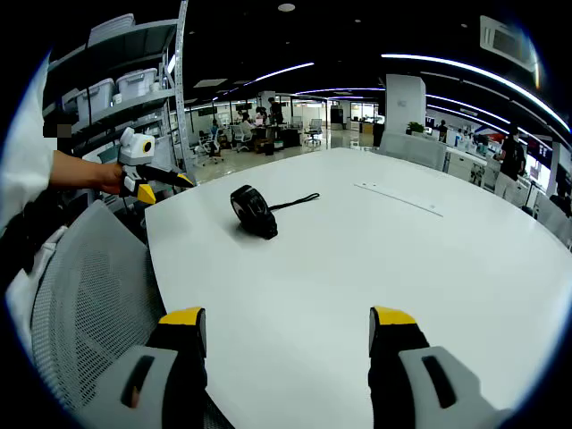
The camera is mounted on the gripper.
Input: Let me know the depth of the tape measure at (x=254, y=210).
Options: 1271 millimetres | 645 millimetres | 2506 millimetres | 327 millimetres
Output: 327 millimetres
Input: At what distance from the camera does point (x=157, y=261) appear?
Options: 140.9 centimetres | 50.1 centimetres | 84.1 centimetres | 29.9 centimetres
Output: 29.9 centimetres
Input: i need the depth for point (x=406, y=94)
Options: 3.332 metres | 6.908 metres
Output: 3.332 metres
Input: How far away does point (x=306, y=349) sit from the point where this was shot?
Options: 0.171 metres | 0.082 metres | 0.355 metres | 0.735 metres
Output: 0.171 metres
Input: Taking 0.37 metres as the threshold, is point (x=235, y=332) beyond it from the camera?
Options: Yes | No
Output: No
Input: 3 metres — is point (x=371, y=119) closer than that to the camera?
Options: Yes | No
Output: No
